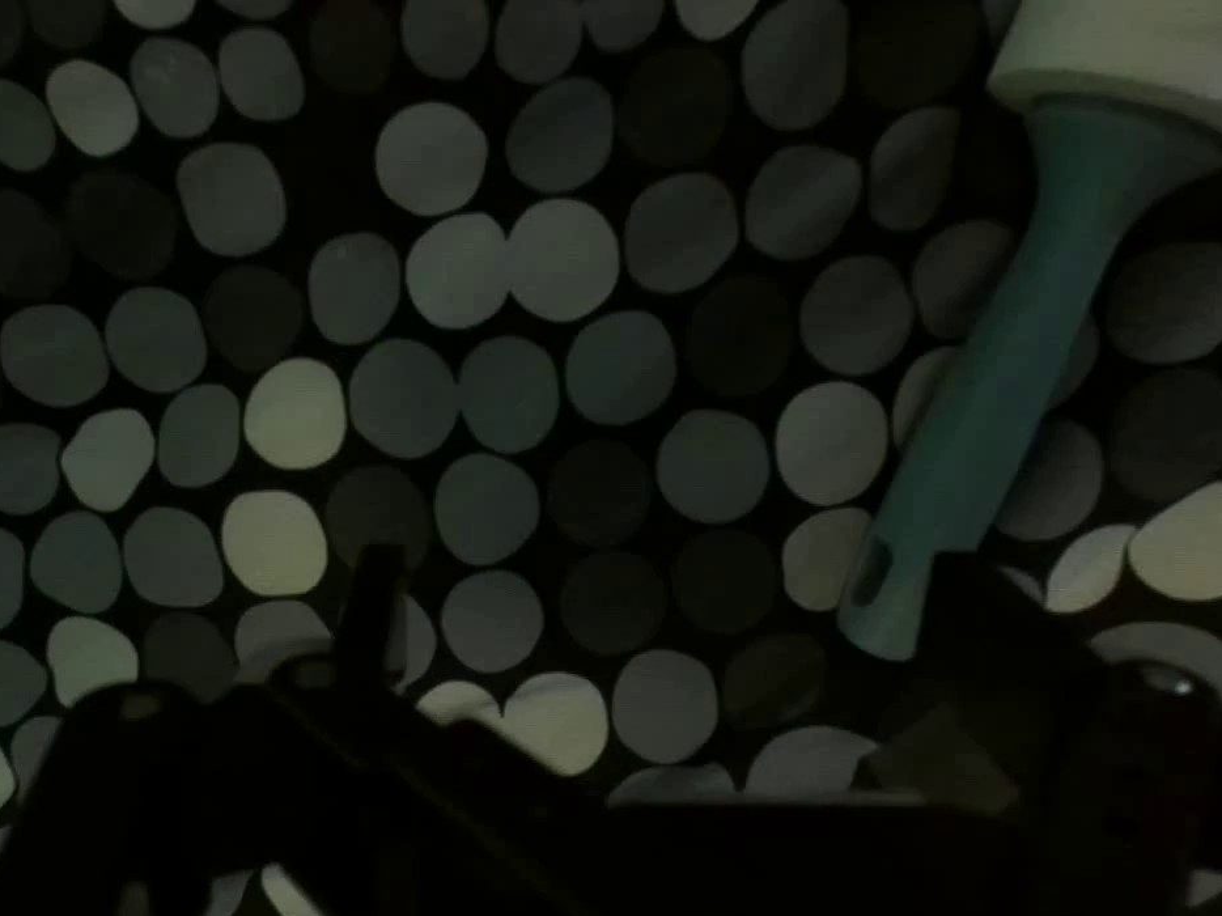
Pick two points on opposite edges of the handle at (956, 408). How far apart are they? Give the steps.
Real size ≈ 12.3 cm
Edges: (848, 583), (1142, 109)
Size in pixels = sqrt((1142 - 848)^2 + (583 - 109)^2) = 558 px
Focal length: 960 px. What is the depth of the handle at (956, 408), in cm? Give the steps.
Depth = focal length * real size / size in pixels = 960 * 12.3 / 558 = 21.2 cm
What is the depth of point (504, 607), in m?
0.262
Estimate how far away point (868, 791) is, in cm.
25.4
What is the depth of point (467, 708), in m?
0.267
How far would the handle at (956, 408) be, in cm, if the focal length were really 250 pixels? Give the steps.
Depth = focal length * real size / size in pixels = 250 * 12.3 / 558 = 5.5 cm
